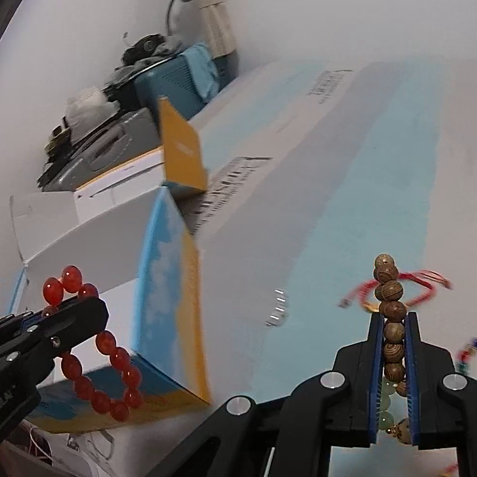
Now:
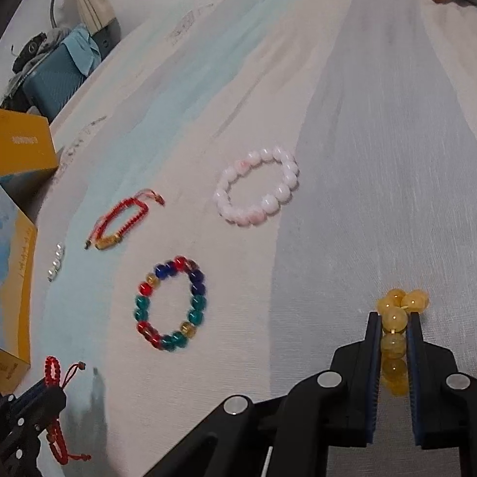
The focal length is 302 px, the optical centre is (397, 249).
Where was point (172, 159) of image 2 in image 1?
[428, 245]
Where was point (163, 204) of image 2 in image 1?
[448, 287]
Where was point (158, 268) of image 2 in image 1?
[476, 340]
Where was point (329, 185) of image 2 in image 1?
out of view
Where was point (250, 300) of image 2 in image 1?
out of view
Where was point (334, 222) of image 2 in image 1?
out of view
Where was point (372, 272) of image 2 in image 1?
out of view
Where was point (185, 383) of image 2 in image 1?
out of view
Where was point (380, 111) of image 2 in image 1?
out of view
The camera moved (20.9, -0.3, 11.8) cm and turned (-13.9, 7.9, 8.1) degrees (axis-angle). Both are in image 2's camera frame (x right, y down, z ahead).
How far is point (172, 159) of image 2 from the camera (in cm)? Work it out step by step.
Match in image 1: (428, 245)
Lens distortion: too large to triangulate
Depth by eye: about 23.2 cm
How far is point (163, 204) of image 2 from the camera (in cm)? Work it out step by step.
Match in image 1: (448, 287)
Lens distortion: too large to triangulate
Depth by eye: about 19.7 cm
